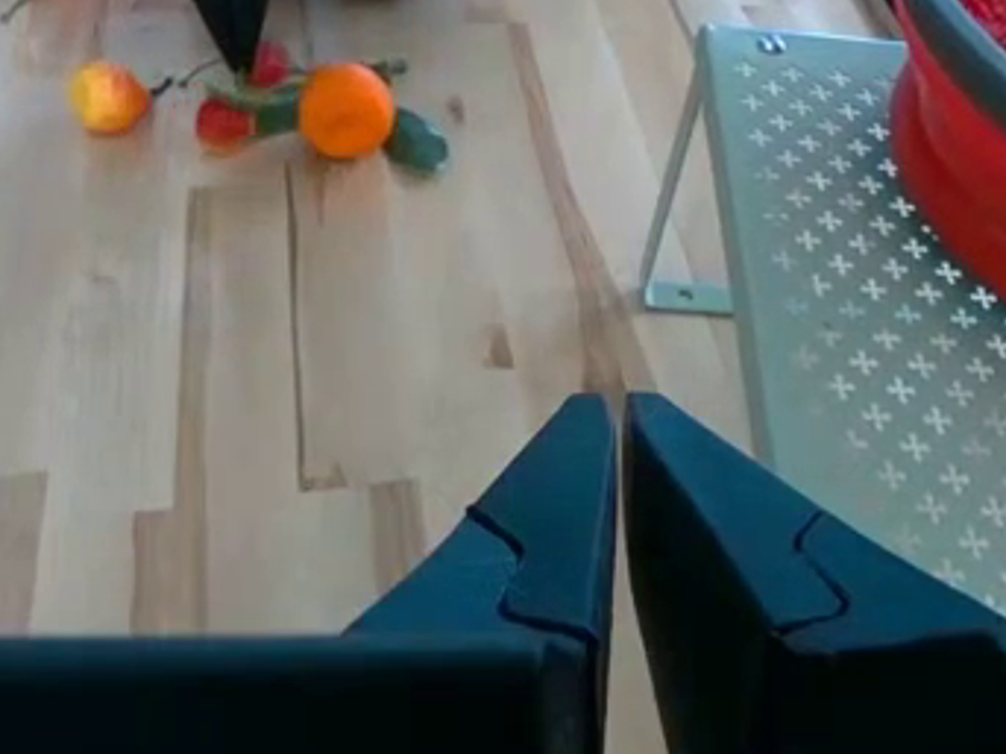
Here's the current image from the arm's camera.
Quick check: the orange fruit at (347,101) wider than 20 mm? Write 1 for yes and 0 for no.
1
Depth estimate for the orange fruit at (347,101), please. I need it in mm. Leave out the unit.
425
